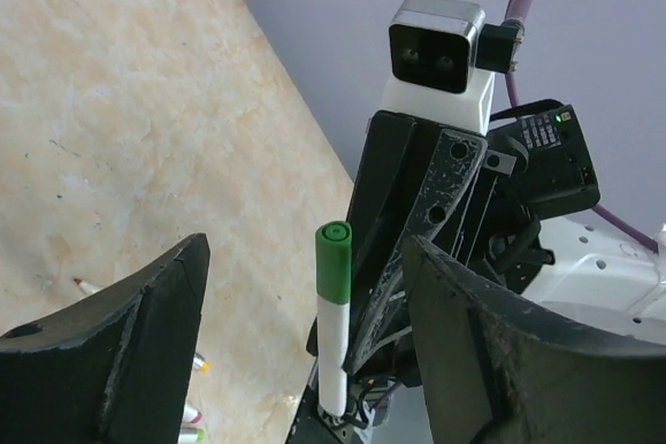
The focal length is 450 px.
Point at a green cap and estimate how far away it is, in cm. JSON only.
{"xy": [335, 235], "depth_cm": 14.7}
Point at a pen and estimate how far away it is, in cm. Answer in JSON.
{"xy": [189, 435], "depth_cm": 34.0}
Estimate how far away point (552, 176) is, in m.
0.272
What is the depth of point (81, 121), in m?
0.356
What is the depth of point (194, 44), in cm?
50.3
